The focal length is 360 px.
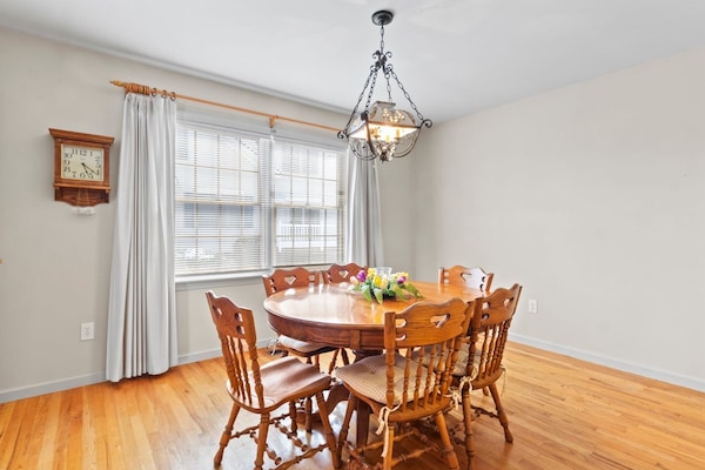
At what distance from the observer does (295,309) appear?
1864 millimetres

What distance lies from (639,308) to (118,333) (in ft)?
13.9

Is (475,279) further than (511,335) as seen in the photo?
No

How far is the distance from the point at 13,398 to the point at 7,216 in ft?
4.11

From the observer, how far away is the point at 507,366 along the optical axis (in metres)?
3.20

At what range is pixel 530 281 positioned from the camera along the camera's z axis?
12.4ft

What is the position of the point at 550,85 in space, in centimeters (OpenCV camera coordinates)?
(189, -143, 344)

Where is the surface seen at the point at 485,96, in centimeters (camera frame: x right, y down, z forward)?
(139, -144, 374)

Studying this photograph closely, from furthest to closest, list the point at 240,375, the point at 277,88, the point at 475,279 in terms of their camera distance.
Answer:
1. the point at 277,88
2. the point at 475,279
3. the point at 240,375

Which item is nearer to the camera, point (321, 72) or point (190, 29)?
point (190, 29)

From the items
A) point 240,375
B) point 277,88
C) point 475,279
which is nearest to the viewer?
point 240,375

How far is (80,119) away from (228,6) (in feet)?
4.82

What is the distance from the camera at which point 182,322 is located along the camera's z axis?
317 centimetres

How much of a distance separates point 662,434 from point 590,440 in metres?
0.48

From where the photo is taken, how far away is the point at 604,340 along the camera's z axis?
3.25 metres

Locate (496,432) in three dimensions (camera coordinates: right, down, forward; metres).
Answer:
(0.86, 1.18, 2.15)

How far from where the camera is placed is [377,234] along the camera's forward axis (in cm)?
440

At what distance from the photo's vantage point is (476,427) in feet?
7.27

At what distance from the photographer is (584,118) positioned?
335cm

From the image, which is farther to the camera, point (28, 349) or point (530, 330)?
point (530, 330)

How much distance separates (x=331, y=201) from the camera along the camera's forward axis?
4.22 m

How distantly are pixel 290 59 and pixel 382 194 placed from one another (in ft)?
7.06

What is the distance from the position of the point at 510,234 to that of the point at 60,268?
13.5ft
